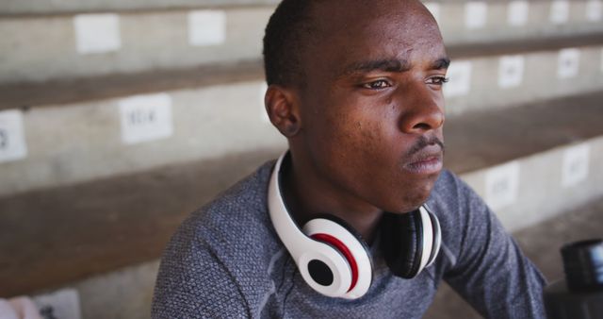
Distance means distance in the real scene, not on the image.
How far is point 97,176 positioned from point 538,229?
3.96 ft

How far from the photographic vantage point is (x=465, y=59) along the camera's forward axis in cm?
231

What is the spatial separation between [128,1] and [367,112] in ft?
4.91

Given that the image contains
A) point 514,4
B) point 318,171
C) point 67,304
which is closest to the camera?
point 318,171

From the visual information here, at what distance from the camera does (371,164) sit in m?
0.75

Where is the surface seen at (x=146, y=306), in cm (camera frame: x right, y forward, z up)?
(-29, 134, -28)

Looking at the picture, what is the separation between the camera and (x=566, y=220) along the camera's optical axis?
2.07 meters

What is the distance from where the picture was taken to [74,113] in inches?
65.2

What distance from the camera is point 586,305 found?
1.58 feet

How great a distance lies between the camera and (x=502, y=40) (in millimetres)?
2785

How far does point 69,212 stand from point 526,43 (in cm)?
186

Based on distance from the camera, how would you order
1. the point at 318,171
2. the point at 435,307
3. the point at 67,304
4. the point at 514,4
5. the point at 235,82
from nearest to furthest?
the point at 318,171
the point at 67,304
the point at 435,307
the point at 235,82
the point at 514,4

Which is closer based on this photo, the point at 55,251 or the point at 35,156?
the point at 55,251

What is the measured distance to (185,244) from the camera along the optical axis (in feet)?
2.51

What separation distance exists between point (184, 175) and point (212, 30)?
528mm

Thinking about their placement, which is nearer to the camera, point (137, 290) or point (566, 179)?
point (137, 290)

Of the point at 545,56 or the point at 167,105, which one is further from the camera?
the point at 545,56

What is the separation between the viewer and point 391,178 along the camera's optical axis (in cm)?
75

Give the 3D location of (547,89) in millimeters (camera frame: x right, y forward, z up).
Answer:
(930, 2682, 265)

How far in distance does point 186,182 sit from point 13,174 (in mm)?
388

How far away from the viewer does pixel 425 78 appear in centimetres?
76

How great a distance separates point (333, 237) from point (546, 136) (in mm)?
1544

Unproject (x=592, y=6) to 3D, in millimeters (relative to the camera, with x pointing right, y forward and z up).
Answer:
(1265, 3094, 667)
